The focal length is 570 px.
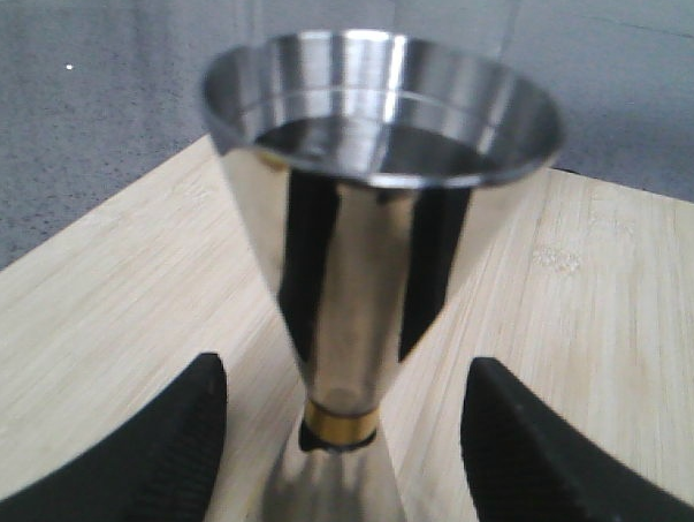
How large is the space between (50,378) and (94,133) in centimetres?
20.1

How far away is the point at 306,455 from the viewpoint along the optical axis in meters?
0.123

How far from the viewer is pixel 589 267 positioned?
242 millimetres

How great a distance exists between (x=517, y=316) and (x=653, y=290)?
64 mm

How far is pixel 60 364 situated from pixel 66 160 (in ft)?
0.543

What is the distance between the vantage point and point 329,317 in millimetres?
80

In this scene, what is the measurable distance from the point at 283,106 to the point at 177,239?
0.500 feet

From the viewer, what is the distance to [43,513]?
6.4 centimetres

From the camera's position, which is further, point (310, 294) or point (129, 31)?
point (129, 31)

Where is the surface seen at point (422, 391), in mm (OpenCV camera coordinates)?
(24, 41, 183)

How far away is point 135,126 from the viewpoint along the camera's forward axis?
0.344m

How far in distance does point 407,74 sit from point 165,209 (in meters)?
0.175

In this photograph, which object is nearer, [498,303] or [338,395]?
[338,395]

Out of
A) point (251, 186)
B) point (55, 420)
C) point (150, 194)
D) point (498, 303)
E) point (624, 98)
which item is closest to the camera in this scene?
point (251, 186)

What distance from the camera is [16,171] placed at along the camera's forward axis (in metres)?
0.293

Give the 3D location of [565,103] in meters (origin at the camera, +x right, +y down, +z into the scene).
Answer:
(0.169, -0.122, 0.436)

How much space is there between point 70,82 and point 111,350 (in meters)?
0.275

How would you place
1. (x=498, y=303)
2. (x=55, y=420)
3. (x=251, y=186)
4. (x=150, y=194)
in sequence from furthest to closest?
(x=150, y=194) → (x=498, y=303) → (x=55, y=420) → (x=251, y=186)

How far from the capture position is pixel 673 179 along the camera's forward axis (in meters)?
0.352

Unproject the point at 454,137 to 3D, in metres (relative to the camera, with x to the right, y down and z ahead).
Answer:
(0.018, -0.021, 0.096)

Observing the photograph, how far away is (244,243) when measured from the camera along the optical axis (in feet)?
0.768

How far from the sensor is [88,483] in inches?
2.79
